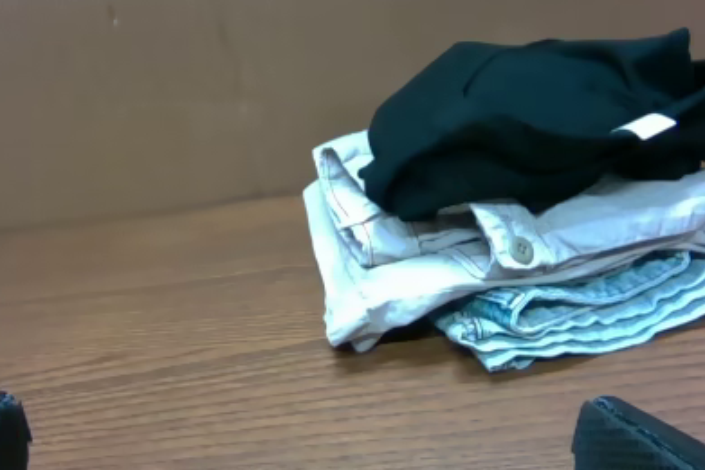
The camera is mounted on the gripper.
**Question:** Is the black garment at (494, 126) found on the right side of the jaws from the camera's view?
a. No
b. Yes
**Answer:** b. Yes

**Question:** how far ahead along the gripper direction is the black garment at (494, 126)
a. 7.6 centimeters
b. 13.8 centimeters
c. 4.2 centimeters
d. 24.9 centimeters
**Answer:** d. 24.9 centimeters

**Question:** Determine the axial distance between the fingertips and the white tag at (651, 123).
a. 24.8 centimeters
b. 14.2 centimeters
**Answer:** a. 24.8 centimeters

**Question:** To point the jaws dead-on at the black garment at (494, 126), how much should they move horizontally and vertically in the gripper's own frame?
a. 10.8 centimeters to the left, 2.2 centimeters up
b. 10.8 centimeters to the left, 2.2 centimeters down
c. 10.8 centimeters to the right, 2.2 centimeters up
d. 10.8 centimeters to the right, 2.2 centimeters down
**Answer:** d. 10.8 centimeters to the right, 2.2 centimeters down

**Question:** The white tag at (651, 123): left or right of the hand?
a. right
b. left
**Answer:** a. right

